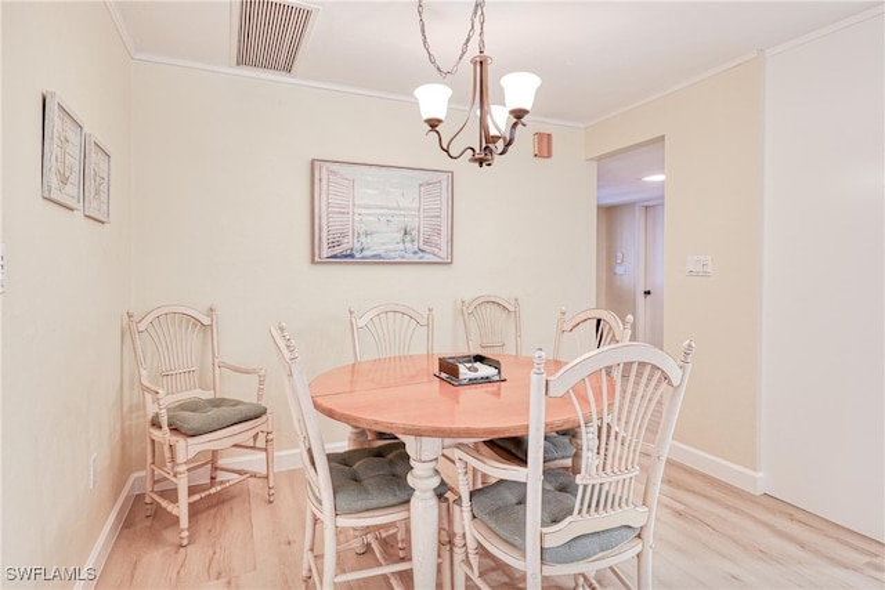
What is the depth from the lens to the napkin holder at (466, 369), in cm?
199.1
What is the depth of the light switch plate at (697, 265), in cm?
297.9
